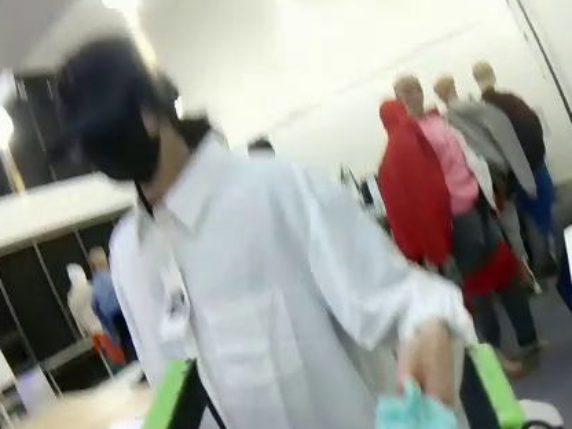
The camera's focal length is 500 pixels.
[request] the depth at the spot at x=293, y=297?
Options: 0.69 metres | 1.11 metres
[reply] 0.69 metres
[request] the depth at the spot at x=299, y=61?
Options: 8.76 metres | 5.24 metres
[reply] 5.24 metres
[request] the depth at the spot at x=151, y=234?
Options: 1.55 metres | 0.78 metres | 3.10 metres | 0.39 metres
[reply] 0.78 metres
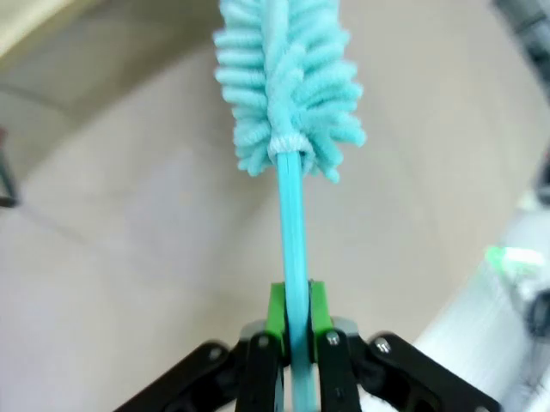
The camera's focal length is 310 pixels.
[request] the depth at the spot at x=182, y=106?
Options: 0.55 metres | 0.28 metres
[reply] 0.28 metres
[request] the depth at the spot at x=496, y=52?
Options: 0.19 metres | 0.41 metres
[reply] 0.41 metres
[request] the depth at the spot at x=157, y=275?
Options: 0.26 metres | 0.43 metres
[reply] 0.26 metres
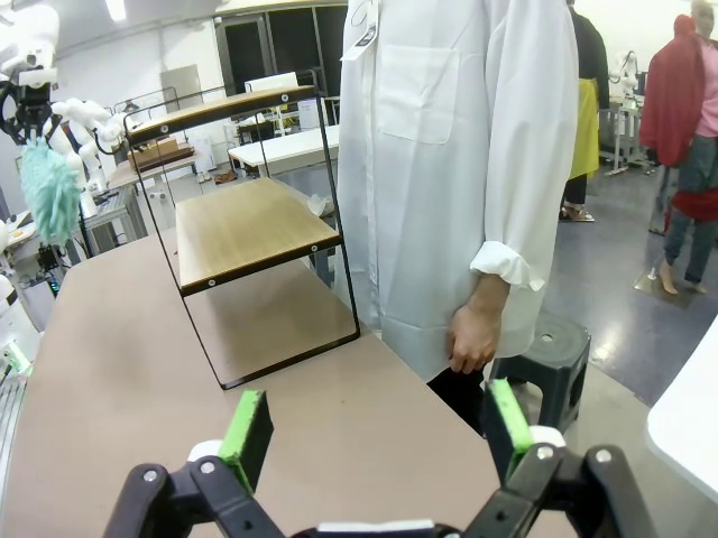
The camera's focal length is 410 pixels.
[request] the depth at the spot at x=113, y=54?
Options: 8.83 metres | 17.73 metres | 4.39 metres
[reply] 4.39 metres
[request] the depth at the spot at x=293, y=307?
Options: 0.46 metres | 0.31 metres | 0.67 metres | 0.99 metres
[reply] 0.67 metres
[request] the depth at the spot at x=647, y=121?
Options: 5.15 metres | 1.47 metres | 2.23 metres | 3.39 metres
[reply] 1.47 metres
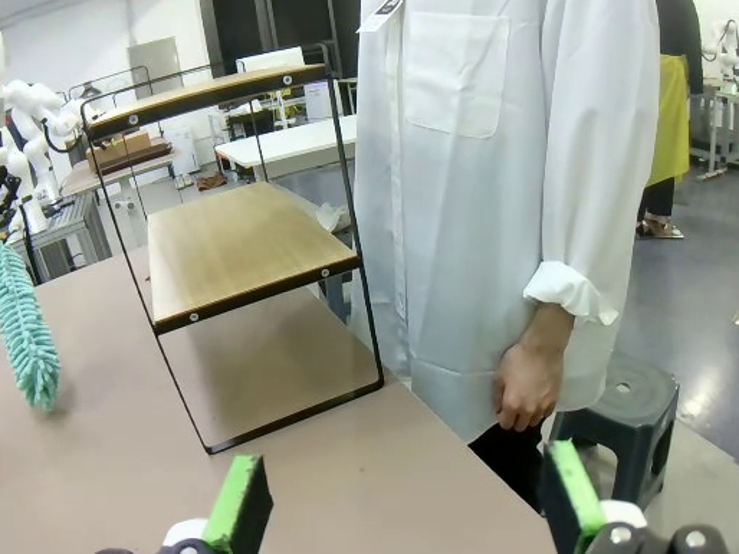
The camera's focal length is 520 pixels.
[request] the depth at the spot at x=88, y=354?
Options: 0.41 metres | 0.73 metres
[reply] 0.73 metres
[request] the depth at the spot at x=276, y=468?
Options: 0.95 metres | 0.67 metres | 0.48 metres
[reply] 0.48 metres
[request] the depth at the spot at x=506, y=384?
Options: 2.31 metres | 1.46 metres | 0.58 metres | 0.92 metres
[reply] 0.58 metres
